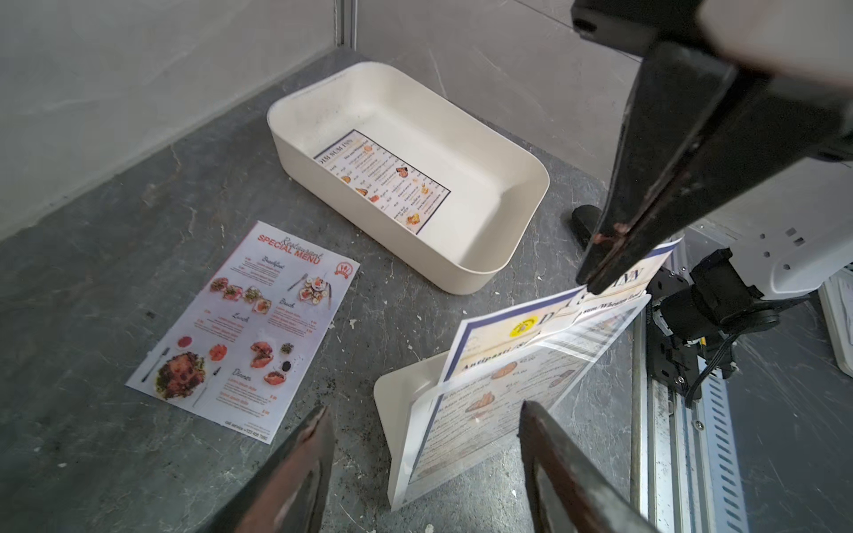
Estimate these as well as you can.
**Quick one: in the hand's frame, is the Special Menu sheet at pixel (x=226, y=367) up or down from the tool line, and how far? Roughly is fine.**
Down by 14 centimeters.

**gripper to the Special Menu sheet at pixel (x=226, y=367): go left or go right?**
Left.

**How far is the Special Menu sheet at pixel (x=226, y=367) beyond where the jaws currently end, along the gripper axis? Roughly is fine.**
15 centimeters.

